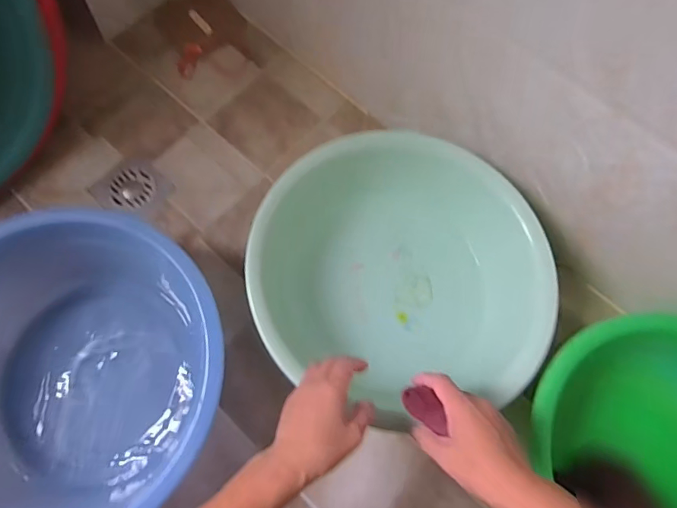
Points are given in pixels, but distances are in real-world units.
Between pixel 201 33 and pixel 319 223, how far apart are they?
450 millimetres

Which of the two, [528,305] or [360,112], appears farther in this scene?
[360,112]

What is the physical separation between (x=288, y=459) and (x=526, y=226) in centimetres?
42.8

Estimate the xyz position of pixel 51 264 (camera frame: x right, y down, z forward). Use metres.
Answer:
(-0.376, 0.013, 0.585)

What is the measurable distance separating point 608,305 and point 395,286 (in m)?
0.313

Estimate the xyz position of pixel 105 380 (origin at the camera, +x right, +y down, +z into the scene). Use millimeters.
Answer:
(-322, 172, 632)

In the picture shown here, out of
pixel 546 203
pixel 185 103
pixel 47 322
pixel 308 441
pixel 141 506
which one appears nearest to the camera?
pixel 308 441

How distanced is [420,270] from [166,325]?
38.2 cm

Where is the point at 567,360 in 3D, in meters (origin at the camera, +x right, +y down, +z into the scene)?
(0.271, 0.125, 0.600)

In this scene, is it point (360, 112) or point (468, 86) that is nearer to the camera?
point (468, 86)

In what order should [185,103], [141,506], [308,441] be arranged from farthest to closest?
[185,103]
[141,506]
[308,441]

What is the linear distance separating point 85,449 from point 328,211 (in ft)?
1.516

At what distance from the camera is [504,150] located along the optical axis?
0.671 metres

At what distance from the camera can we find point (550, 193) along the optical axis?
0.672 m

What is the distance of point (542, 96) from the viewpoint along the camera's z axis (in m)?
0.566

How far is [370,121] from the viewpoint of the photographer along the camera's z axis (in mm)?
812

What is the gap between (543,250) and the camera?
0.632 metres

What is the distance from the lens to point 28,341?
605mm

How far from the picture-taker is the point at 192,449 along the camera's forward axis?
0.489m

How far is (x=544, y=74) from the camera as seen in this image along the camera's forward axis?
0.544 metres

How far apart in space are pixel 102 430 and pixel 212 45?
2.179 ft

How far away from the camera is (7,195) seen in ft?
2.272

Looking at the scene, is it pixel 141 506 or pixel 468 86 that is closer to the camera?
pixel 141 506
